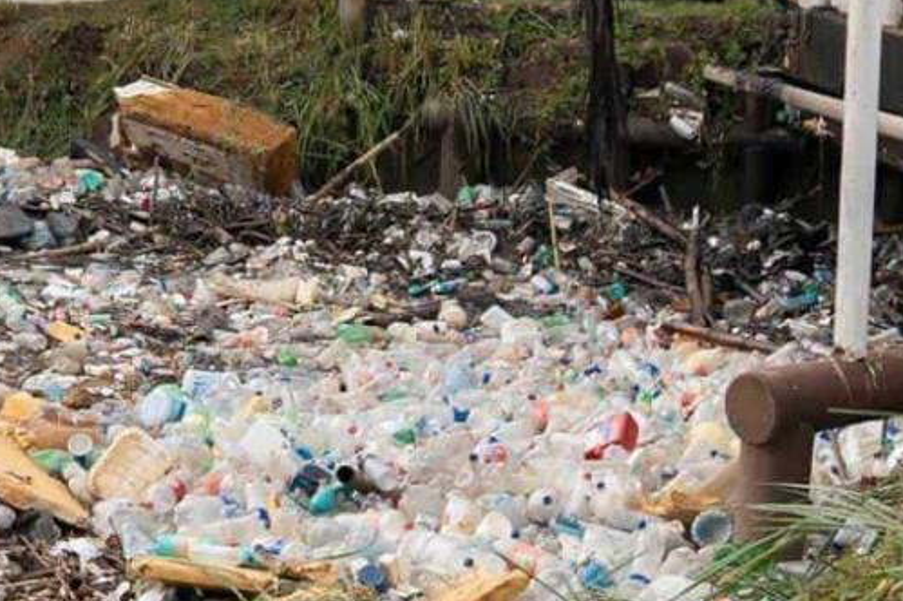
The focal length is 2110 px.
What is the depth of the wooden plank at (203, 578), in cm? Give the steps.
Edge pixels: (129, 567), (277, 586)
True size ~ 35.0 cm
Apparent size = sqrt((277 - 129)**2 + (586 - 567)**2) = 149 px
Depth = focal length * true size / apparent size = 2110 * 35.0 / 149 = 495.6 cm
